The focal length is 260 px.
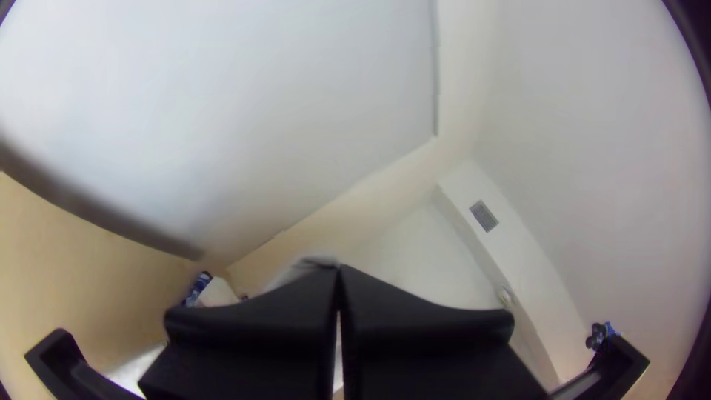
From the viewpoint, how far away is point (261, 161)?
2.935 ft

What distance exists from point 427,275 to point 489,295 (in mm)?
605

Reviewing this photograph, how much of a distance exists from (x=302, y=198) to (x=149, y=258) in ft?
2.412

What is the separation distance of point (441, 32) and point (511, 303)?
1816 millimetres

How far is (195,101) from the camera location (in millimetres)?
586

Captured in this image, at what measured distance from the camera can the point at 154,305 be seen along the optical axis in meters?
0.550

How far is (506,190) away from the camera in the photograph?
160.2cm

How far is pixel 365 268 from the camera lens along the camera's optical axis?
7.032 ft

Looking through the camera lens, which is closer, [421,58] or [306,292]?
[306,292]

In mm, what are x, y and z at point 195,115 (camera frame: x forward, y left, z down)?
(620, 408, -256)

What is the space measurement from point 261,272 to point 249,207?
2.434 ft

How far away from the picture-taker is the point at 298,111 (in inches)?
31.62

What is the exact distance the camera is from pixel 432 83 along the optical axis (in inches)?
38.55

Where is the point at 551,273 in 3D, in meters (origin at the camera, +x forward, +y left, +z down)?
(1.343, -1.581, 0.507)

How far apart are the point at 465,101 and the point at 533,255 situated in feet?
4.004

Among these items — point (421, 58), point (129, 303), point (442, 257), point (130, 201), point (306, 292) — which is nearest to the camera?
point (306, 292)

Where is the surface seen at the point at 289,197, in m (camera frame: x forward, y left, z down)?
(1.147, 0.215, -0.035)

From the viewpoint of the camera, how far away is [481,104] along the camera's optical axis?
50.24 inches

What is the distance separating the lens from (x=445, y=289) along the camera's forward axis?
6.341ft

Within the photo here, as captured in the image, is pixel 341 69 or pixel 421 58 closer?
pixel 341 69

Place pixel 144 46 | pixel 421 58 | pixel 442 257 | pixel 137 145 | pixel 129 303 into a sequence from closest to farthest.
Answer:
pixel 144 46 < pixel 129 303 < pixel 137 145 < pixel 421 58 < pixel 442 257

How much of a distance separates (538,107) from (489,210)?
945 mm

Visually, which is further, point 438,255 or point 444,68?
point 438,255
